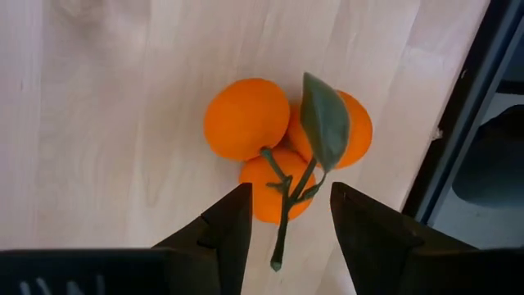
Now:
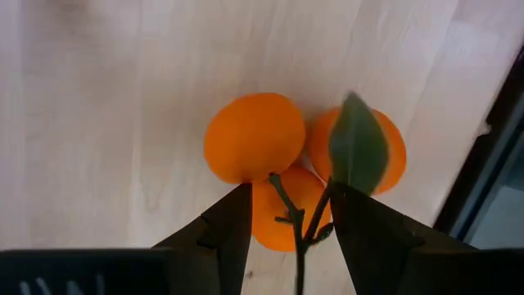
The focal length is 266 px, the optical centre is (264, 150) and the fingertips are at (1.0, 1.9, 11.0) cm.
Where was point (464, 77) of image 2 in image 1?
[419, 89]
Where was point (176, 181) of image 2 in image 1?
[174, 175]
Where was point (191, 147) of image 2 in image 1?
[188, 144]
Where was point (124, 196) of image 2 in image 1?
[125, 192]
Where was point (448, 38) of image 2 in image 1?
[404, 56]
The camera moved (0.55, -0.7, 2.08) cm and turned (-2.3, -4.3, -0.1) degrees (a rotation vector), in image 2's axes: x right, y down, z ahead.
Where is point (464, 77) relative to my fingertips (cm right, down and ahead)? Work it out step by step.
Match in image 1: (419, 89)
Lens distortion: small
Without the rotation = (419, 89) rotated by (2.3, 4.3, 0.1) degrees = (449, 75)
Disparity in x = 449 - 464 = -15 px
Pixels from centre = 449 - 264 = 185 px
Depth = (focal length · move right - pixels from centre · move ahead) / disparity = (266 · 0.55 - 185 · 2.08) / (-15) = (146.3 - 384.8) / (-15) = -238.5 / (-15) = 15.9 cm
Right of the camera ≈ 12.2 cm
Down from the camera ≈ -4.4 cm
Offset = (right, down, depth) - fingertips = (12.2, -4.4, 15.9) - (1.0, 1.9, 11.0) = (11.2, -6.3, 4.9) cm
Between the fingers? no
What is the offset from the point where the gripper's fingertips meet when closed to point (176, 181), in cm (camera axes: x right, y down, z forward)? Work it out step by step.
Match in image 1: (174, 175)
Lens distortion: small
Without the rotation = (174, 175) rotated by (2.3, 4.3, 0.1) degrees = (196, 164)
Disparity in x = 196 - 176 = 20 px
Pixels from centre = 196 - 264 = -68 px
Depth = (focal length · move right - pixels from centre · move ahead) / disparity = (266 · 0.55 - (-68) · 2.08) / 20 = (146.3 - (-141.44)) / 20 = 287.74 / 20 = 14.4 cm
Right of the camera = (x - centre x) · depth / focal length = (176 - 264) · 14.4 / 266 = -4.8 cm
Down from the camera = (y - centre y) · depth / focal length = (181 - 150) · 14.4 / 266 = 1.7 cm
Offset = (right, down, depth) - fingertips = (-4.8, 1.7, 14.4) - (1.0, 1.9, 11.0) = (-5.8, -0.2, 3.4) cm
Between the fingers? no
